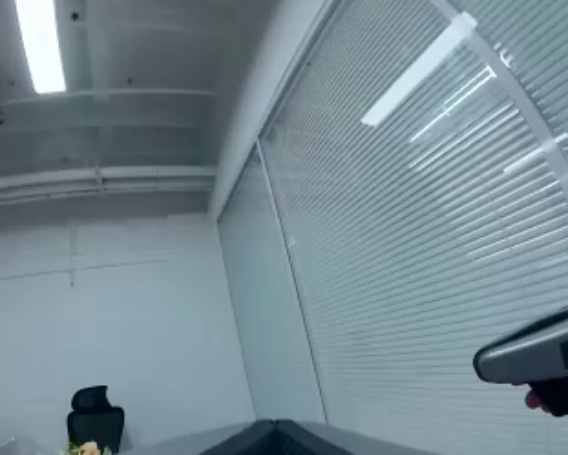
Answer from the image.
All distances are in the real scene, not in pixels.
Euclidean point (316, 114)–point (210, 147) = 5.2 feet
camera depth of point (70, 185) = 6.2 feet
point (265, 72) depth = 4.9 feet
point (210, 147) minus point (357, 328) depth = 5.1 feet
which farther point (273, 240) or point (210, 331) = point (210, 331)
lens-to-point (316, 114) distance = 3.8 feet
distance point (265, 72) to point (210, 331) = 6.5 feet
